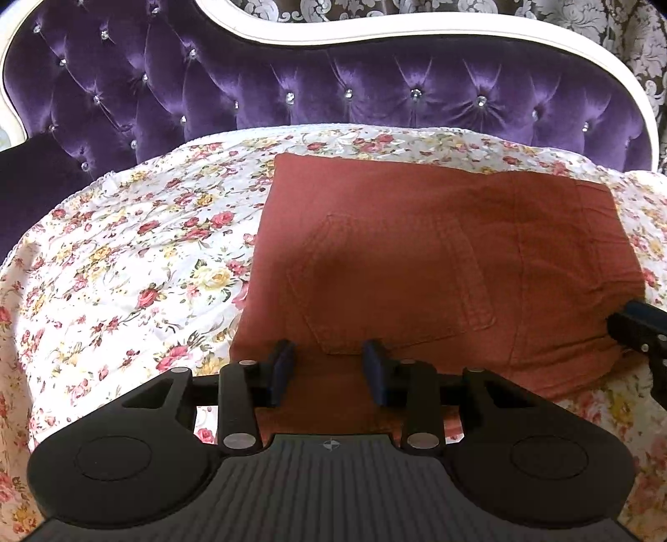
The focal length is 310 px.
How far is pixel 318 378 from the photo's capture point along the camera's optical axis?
136 millimetres

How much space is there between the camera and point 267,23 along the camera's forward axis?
0.377 meters

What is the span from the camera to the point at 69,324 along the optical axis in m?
0.199

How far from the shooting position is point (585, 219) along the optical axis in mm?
174

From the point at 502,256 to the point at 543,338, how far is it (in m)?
0.059

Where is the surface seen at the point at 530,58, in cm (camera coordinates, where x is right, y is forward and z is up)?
(28.8, 29.0, 31.7)

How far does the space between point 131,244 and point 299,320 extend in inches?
8.63

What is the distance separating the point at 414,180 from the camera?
233 mm

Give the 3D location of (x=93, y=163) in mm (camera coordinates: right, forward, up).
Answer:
(-443, 426, 215)

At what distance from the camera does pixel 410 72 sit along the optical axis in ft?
1.173

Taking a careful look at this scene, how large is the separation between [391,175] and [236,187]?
0.169 metres

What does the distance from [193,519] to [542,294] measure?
7.49 inches

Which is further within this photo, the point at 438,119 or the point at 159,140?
the point at 159,140

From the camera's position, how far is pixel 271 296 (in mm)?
173

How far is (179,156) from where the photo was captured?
407mm

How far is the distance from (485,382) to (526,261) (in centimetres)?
11.9

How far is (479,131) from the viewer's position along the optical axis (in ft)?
1.240

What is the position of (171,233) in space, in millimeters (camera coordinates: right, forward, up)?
(-152, 269, 44)

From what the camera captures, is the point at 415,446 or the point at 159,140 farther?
the point at 159,140

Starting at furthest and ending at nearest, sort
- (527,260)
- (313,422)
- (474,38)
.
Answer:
1. (474,38)
2. (527,260)
3. (313,422)

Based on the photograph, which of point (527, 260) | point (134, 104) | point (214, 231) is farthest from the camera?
point (134, 104)

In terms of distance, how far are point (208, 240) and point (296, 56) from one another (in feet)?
1.136

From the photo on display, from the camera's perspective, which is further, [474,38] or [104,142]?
[104,142]
